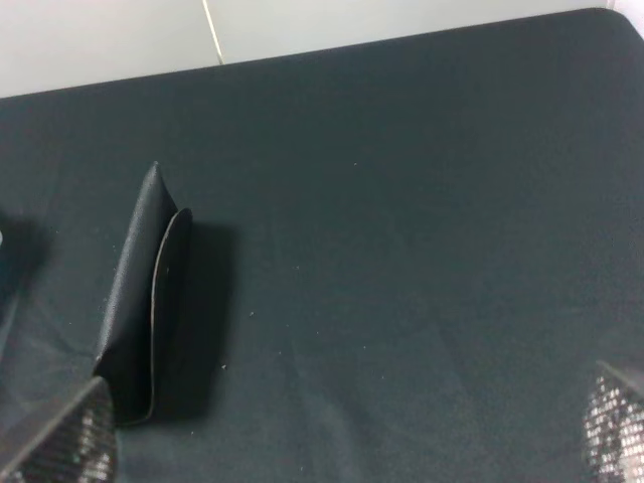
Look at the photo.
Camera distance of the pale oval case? Pale oval case not found
Give the depth of the black flap case relative to the camera. 39.8 cm
